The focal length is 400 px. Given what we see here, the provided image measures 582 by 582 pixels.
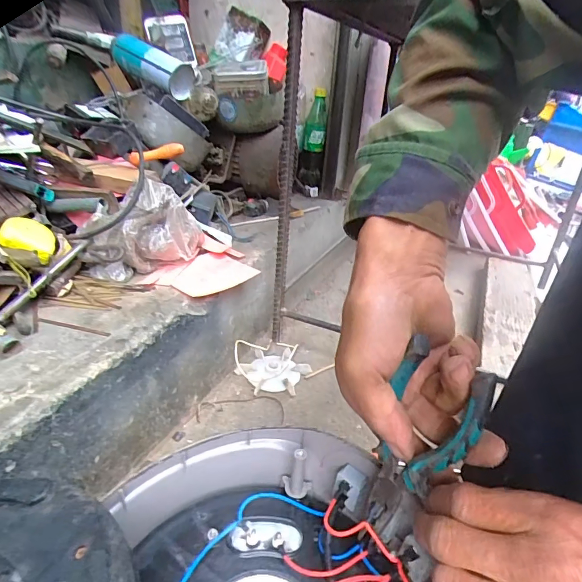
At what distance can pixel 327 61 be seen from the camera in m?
1.025

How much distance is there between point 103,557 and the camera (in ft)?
0.725

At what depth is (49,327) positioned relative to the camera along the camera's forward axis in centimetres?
49.8

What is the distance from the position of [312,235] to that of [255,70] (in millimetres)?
386

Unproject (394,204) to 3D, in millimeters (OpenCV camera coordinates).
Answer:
(70, -58, 271)

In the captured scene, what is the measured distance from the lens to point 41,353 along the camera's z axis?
0.454 metres

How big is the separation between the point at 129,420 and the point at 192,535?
242 millimetres

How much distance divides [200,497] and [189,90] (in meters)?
0.781

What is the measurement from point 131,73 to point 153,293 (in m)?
0.562

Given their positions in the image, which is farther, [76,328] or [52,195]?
[52,195]

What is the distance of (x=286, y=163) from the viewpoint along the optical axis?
2.152 feet

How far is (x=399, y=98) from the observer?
0.289 metres

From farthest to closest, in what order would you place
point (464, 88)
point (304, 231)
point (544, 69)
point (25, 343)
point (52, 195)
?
1. point (304, 231)
2. point (52, 195)
3. point (25, 343)
4. point (464, 88)
5. point (544, 69)

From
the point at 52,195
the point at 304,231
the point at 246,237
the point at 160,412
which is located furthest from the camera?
the point at 304,231

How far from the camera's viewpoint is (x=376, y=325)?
0.777 ft

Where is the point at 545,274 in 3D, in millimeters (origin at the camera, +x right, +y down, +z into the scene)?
(693, -44, 1098)

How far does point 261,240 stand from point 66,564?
0.642 meters

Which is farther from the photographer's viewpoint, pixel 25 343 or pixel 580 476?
pixel 25 343

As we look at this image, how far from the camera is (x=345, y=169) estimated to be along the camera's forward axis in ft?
3.605

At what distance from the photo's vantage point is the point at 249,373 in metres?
0.701

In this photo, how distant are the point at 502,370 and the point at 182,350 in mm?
533

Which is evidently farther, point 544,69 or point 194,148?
point 194,148

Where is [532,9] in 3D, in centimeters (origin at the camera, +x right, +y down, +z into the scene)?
(13.9, -16.3, 23.3)
